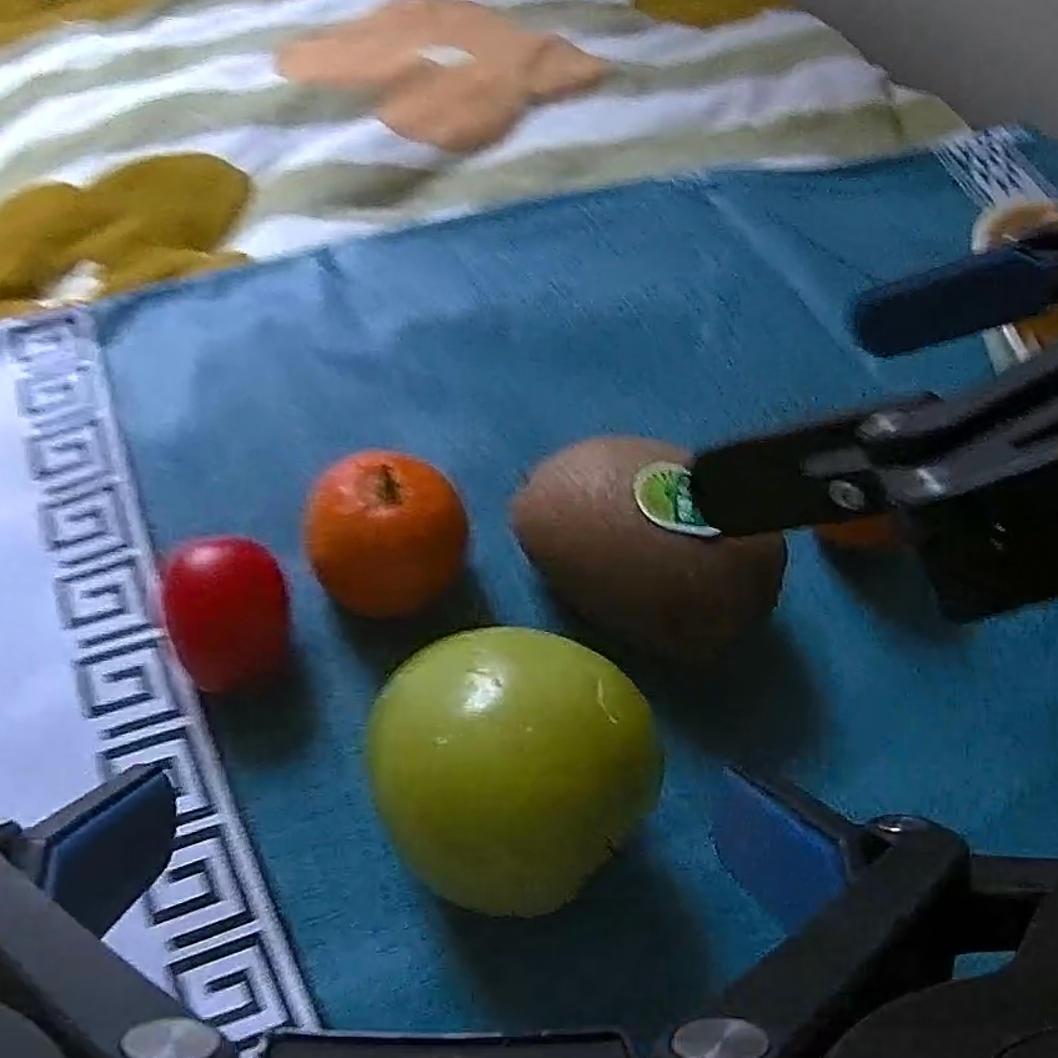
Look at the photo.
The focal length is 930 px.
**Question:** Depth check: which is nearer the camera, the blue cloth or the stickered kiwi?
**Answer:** the stickered kiwi

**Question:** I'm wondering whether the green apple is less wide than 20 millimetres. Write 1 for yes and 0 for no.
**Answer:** 0

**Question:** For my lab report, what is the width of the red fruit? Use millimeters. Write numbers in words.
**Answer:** twenty-eight millimetres

